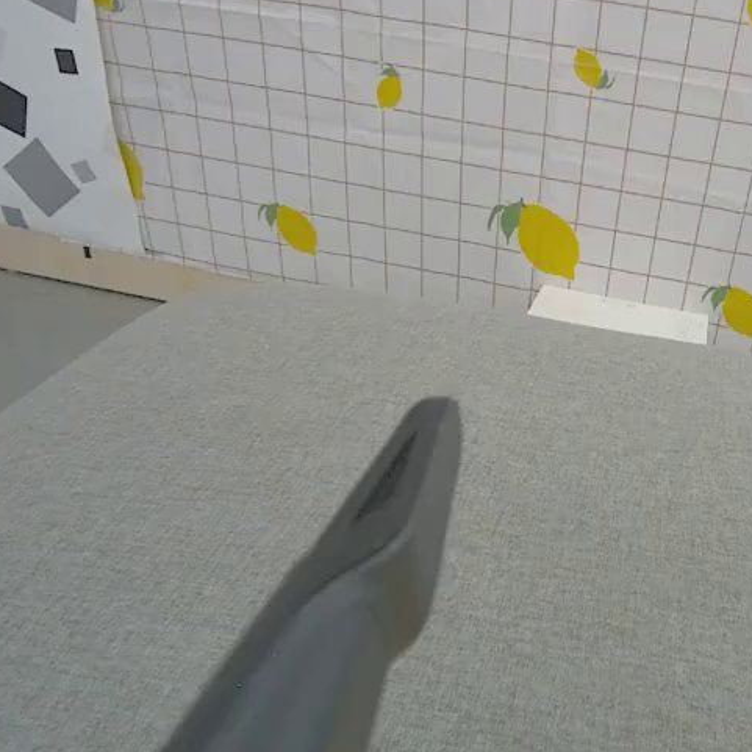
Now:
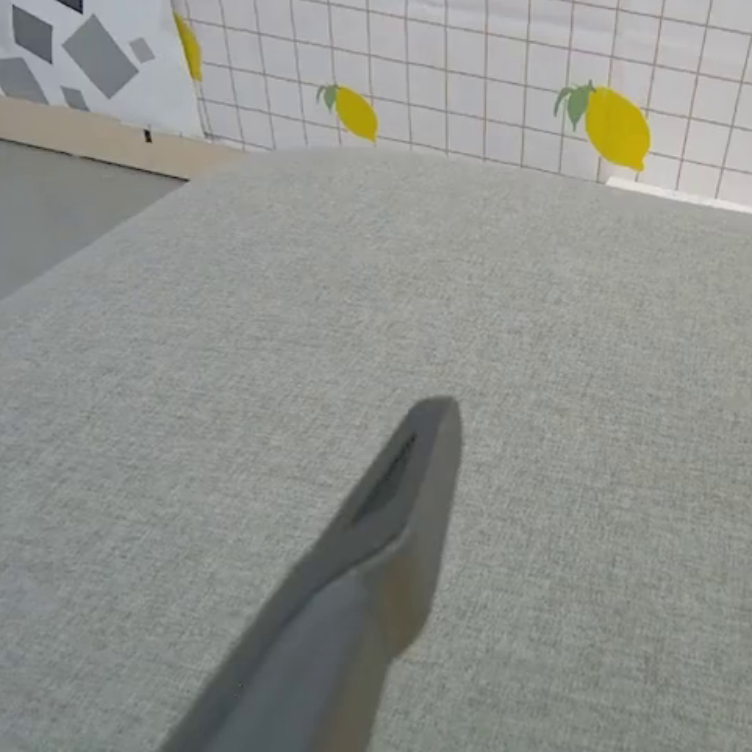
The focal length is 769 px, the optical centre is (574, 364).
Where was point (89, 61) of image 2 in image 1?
[30, 182]
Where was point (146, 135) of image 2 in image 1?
[85, 251]
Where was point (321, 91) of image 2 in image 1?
[262, 209]
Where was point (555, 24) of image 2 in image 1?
[487, 148]
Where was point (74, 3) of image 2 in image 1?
[17, 128]
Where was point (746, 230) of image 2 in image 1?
[654, 357]
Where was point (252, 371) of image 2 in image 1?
[188, 520]
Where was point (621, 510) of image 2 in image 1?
[528, 642]
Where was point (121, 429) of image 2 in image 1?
[63, 583]
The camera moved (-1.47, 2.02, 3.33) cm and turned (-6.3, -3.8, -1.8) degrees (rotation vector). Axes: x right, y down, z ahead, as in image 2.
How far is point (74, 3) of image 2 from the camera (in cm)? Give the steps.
In image 1: (17, 128)
Lens distortion: too large to triangulate
Depth ≈ 98.6 cm
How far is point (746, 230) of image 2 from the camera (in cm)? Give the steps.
In image 1: (654, 357)
Lens distortion: small
With the camera's turn undone = (654, 357) rotated by (6.3, 3.8, 1.8) degrees = (708, 275)
Parallax in y = 275 − 230 = 45 px
Pixels from centre = 275 − 364 = -89 px
Depth = (focal length × move down − pixels from centre × move ahead) / parallax = (769 × 2.02 − (-89) × 3.33) / 45 = (1553.38 − (-296.37)) / 45 = 1849.75 / 45 = 41.1 cm
